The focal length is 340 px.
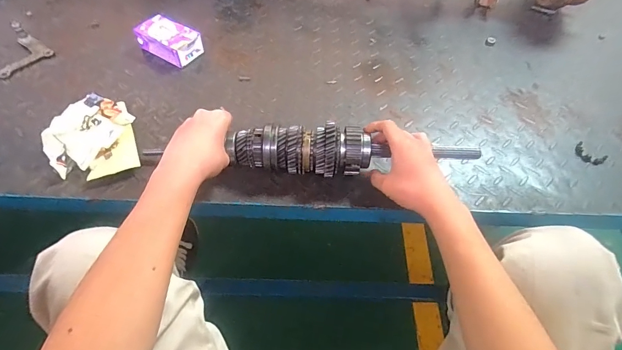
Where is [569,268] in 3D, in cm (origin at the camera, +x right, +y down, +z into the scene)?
(27.8, 10.1, 36.5)

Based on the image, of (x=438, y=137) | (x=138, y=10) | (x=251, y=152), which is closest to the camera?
(x=251, y=152)

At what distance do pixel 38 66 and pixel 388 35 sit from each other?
2.218 ft

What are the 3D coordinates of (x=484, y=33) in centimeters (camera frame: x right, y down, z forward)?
(38.0, -31.0, 74.7)

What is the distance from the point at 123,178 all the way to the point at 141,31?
312 millimetres

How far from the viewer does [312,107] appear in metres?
0.593

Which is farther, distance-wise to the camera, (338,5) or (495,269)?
(338,5)

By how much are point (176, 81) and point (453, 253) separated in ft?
1.754

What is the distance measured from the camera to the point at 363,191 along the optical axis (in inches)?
19.42

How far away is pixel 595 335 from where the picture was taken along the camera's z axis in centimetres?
34.3

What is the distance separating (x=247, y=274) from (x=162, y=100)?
1.585 ft

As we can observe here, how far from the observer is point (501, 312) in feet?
1.106

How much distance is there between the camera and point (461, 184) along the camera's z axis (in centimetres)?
51.4

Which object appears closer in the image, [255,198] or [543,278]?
[543,278]

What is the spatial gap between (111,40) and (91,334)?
61.0 cm

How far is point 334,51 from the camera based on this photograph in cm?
69.3

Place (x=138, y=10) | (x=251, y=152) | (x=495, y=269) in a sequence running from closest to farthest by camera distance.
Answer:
(x=495, y=269) → (x=251, y=152) → (x=138, y=10)

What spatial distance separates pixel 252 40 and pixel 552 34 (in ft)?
2.168

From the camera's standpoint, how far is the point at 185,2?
0.764 metres

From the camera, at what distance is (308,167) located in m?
0.471

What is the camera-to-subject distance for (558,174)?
0.534 meters

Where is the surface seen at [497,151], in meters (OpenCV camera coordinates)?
(0.304, -0.039, 0.556)

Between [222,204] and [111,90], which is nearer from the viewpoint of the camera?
[222,204]
